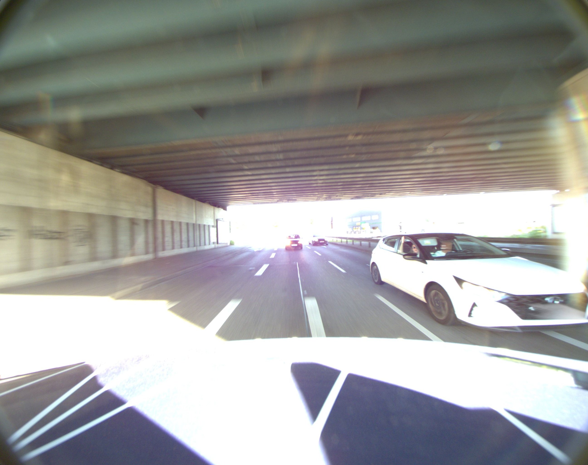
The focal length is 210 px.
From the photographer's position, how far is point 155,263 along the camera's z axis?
11.5m

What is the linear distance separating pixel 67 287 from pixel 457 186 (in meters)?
23.9

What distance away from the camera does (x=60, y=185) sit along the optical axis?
7.49 m

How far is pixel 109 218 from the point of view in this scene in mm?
9473

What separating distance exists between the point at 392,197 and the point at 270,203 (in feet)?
44.2

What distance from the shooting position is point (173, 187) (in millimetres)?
14617

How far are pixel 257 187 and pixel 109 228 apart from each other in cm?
875

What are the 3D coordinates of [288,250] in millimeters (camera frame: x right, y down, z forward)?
(-607, 1439, 19444)

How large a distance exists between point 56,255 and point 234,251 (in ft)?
38.1

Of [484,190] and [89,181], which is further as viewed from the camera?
[484,190]

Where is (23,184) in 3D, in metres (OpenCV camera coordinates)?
(-8.51, -1.57, 6.45)

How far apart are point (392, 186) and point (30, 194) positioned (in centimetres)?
1895

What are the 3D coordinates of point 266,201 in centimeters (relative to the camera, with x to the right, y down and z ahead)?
(-312, -358, 2255)

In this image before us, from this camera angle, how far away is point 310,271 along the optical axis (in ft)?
29.0

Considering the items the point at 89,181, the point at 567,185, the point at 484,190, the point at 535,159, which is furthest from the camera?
the point at 484,190

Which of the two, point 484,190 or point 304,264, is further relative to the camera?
point 484,190

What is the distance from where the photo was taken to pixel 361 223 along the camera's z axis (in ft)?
225

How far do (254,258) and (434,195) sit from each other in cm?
2009

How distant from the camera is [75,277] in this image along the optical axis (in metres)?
7.92

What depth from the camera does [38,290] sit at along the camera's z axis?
6350mm

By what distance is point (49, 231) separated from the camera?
715 centimetres

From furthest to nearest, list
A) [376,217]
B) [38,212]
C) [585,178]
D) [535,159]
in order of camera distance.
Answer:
[376,217], [535,159], [38,212], [585,178]
